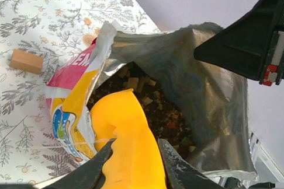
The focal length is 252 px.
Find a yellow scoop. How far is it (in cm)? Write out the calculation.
Pixel: (130, 174)
Endpoints: (101, 170), (164, 169)
Span in the image = √((164 − 101)² + (170 − 169)²) = 63 px
Actual span ≈ 2.3 cm
Distance from the camera = focal length × actual span ÷ span in the image = 252 × 2.3 ÷ 63 = 9.2 cm
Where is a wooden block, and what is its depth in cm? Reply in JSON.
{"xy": [26, 61], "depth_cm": 43.6}
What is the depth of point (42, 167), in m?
0.410
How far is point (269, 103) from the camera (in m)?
0.749
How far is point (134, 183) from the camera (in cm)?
7.9
